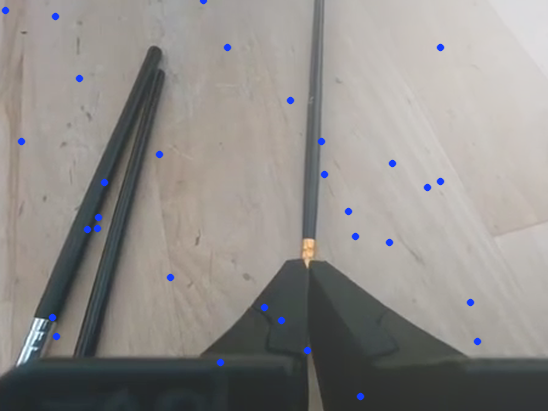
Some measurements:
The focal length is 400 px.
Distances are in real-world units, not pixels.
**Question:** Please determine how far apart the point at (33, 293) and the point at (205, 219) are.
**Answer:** ~5.5 centimetres

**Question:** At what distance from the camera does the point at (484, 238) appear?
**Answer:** ~11.7 centimetres

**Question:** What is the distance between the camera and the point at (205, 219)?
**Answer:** ~12.1 centimetres

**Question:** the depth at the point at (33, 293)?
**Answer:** ~11.3 centimetres

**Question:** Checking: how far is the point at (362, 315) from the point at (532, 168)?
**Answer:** ~9.0 centimetres

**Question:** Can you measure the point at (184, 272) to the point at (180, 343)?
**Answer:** ~2.0 centimetres

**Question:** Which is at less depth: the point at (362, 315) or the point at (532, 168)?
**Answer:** The point at (362, 315)

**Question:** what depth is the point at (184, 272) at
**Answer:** ~11.5 centimetres

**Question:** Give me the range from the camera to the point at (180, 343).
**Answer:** ~10.6 centimetres

